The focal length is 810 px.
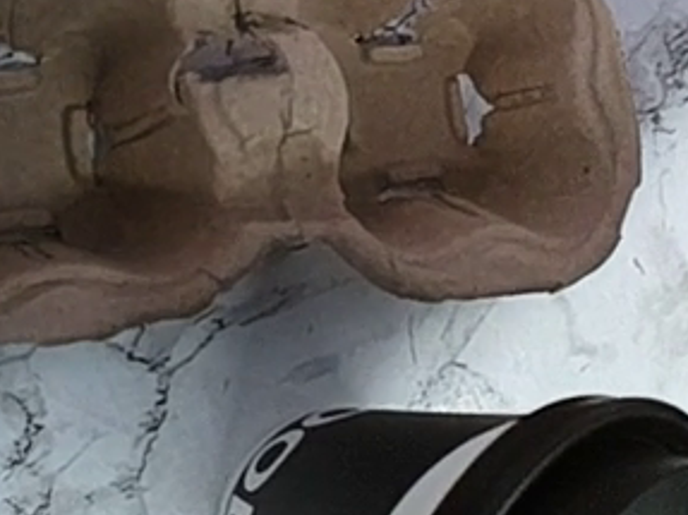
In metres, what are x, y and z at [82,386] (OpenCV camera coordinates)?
(-0.065, 0.033, 0.195)

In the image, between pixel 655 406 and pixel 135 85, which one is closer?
pixel 655 406

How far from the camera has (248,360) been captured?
0.22 metres

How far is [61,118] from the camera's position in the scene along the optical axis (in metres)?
0.19

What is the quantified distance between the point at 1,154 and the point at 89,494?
3.52 inches

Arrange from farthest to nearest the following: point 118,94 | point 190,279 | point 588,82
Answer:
point 588,82 → point 118,94 → point 190,279

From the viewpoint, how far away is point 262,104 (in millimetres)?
174

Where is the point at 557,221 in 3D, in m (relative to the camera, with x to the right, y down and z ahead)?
(0.060, -0.009, 0.224)

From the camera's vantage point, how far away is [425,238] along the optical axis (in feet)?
0.67

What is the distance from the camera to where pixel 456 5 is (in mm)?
234

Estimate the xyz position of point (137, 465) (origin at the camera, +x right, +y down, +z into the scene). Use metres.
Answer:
(-0.052, 0.055, 0.200)

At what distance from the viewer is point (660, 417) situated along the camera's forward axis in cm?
12.8

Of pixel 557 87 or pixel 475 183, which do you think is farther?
pixel 475 183

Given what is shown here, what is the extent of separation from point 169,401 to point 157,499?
0.03m

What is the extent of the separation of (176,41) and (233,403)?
96 millimetres

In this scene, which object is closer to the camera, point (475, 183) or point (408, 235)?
point (408, 235)

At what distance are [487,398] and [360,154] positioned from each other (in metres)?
0.09

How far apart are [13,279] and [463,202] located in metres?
0.13

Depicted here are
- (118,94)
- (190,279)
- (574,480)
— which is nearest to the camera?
(574,480)

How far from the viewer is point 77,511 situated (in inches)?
7.56

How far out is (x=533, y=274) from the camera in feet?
0.68

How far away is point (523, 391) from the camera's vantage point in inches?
10.22

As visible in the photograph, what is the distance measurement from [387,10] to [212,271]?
9.9 centimetres
